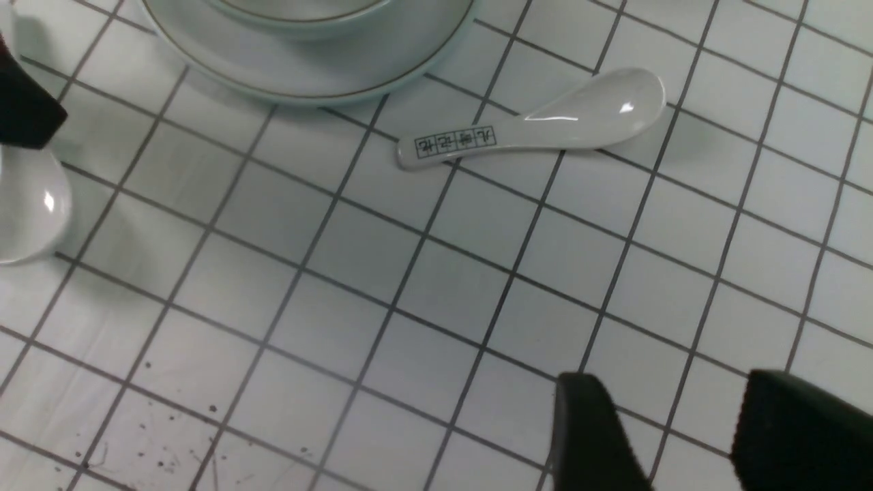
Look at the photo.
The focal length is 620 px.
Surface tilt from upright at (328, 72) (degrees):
89
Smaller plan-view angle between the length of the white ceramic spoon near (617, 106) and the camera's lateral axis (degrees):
7
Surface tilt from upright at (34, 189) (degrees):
89
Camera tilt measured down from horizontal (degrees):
76
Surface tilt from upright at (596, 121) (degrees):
63
